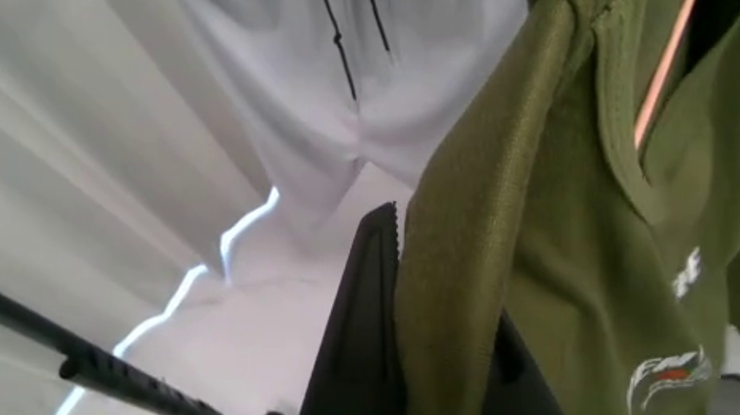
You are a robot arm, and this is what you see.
Given the surface at (112,260) and the surface at (88,114), return the one closer to the camera.
Answer: surface at (88,114)
Given the surface at (301,273) and the surface at (422,67), return the one closer to the camera.
Answer: surface at (422,67)
Given the surface at (125,251) and the surface at (32,328), return the one closer to the camera.
Answer: surface at (32,328)
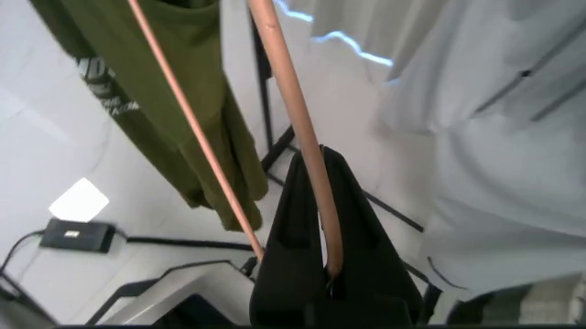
Given the surface at (493,100) and the surface at (189,226), return the one closer to the camera.
Answer: surface at (493,100)
Given the surface at (222,269) and the surface at (528,241), return the one closer to the camera.
Answer: surface at (528,241)
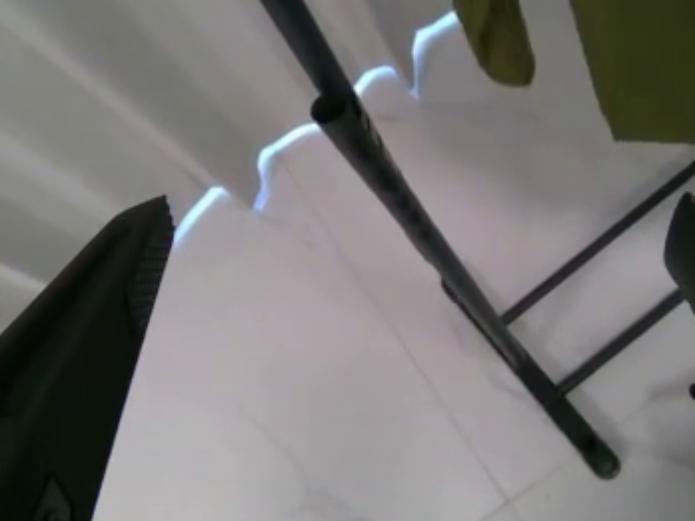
Given the surface at (506,322) and the surface at (334,180), return the one closer to the camera.
Answer: surface at (506,322)
Given the surface at (370,90) and the surface at (126,80), return the one closer to the camera.
Answer: surface at (126,80)
